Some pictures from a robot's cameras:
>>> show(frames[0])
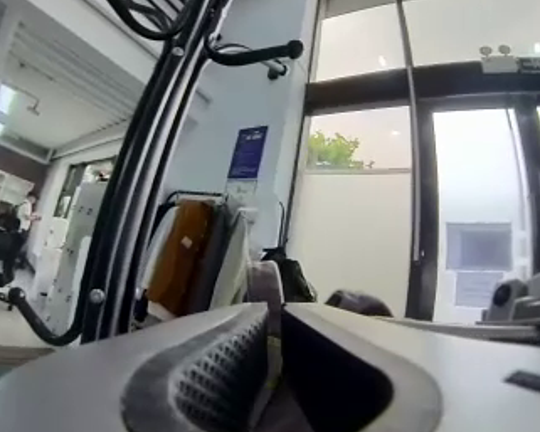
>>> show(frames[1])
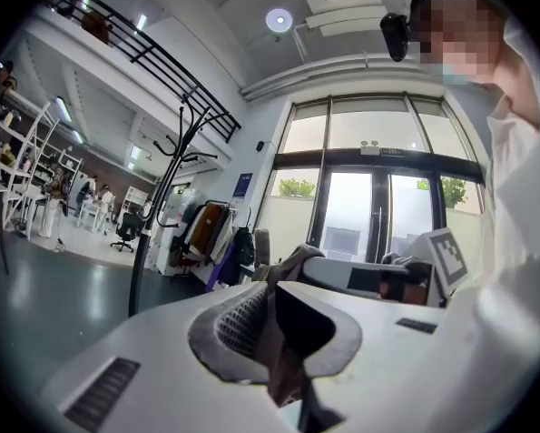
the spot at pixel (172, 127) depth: 1.69 m
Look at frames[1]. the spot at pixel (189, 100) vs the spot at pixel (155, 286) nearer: the spot at pixel (155, 286)
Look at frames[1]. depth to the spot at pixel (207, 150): 2.32 m
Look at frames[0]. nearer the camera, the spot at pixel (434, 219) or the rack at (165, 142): the rack at (165, 142)
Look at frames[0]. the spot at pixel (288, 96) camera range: 1.85 m
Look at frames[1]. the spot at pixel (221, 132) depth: 2.69 m
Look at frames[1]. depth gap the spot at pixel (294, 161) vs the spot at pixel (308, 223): 0.36 m
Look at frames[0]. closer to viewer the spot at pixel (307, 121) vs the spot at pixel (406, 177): the spot at pixel (406, 177)
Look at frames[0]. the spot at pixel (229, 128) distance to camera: 2.09 m
